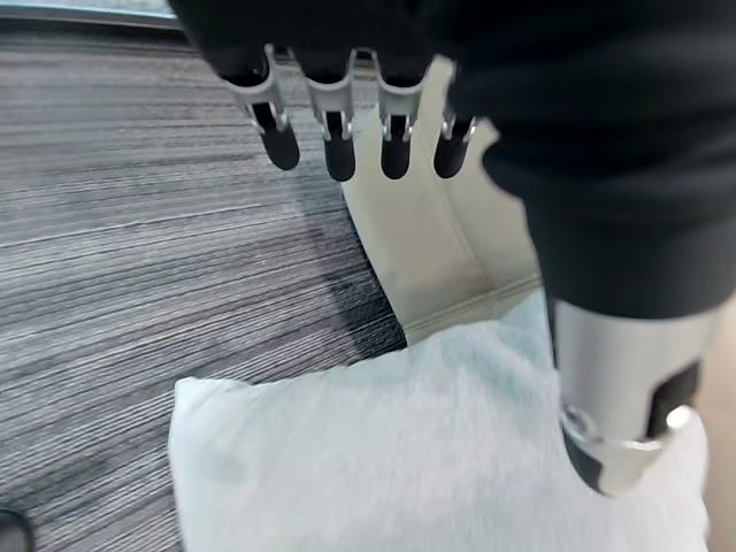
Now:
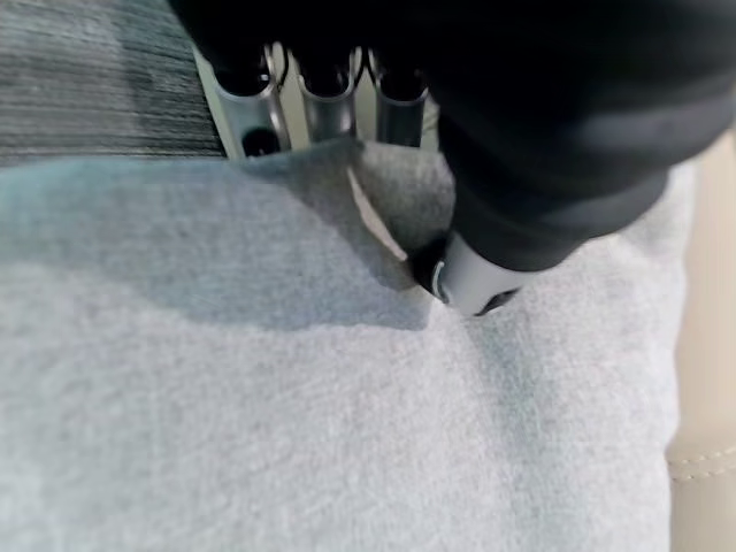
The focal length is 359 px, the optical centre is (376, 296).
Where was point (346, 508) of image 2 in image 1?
out of view
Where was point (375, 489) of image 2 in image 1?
out of view
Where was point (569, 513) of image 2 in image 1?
out of view
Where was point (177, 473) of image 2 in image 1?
out of view
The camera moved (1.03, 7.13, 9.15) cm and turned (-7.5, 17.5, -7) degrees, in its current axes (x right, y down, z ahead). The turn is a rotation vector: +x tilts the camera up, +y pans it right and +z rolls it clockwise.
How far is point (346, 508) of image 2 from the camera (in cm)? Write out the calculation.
Match in image 1: out of view, so can't triangulate
Depth by eye ≈ 9.9 cm
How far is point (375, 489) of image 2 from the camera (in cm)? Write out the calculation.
Match in image 1: out of view, so can't triangulate
Depth by eye ≈ 10.3 cm
